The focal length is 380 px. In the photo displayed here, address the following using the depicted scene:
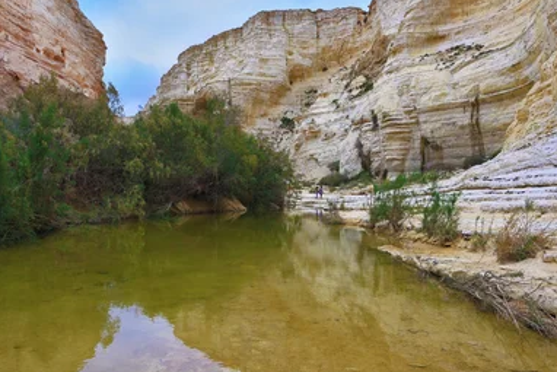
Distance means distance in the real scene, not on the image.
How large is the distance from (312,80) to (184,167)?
29.7 metres

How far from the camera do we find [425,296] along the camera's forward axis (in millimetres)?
3321

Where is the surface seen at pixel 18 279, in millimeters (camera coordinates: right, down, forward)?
(-2459, 868, 3553)

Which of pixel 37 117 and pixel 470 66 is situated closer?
pixel 37 117

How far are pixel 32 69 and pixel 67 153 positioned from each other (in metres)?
15.9

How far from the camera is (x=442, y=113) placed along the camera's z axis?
51.6 feet

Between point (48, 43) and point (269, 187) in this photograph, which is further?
point (48, 43)

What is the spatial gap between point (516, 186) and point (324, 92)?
25841 mm

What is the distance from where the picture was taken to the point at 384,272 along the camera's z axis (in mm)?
4251

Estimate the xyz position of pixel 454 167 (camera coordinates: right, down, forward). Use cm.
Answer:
(722, -84, 1565)

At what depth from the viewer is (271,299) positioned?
325 cm

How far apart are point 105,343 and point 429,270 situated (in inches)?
121

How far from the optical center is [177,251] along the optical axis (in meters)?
5.30

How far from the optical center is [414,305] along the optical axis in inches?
122

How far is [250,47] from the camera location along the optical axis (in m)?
36.7

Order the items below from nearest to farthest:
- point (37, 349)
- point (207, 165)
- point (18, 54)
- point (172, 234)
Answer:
1. point (37, 349)
2. point (172, 234)
3. point (207, 165)
4. point (18, 54)

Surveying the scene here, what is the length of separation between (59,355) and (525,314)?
9.65 feet

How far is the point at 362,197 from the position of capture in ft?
42.8

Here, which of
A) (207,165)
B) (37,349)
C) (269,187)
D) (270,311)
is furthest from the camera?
(269,187)

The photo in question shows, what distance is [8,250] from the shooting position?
4.83 meters

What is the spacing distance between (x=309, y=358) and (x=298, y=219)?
28.4 feet

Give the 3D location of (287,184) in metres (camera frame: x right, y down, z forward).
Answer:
(0.34, -0.10, 14.35)

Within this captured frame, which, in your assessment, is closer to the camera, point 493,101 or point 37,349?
point 37,349
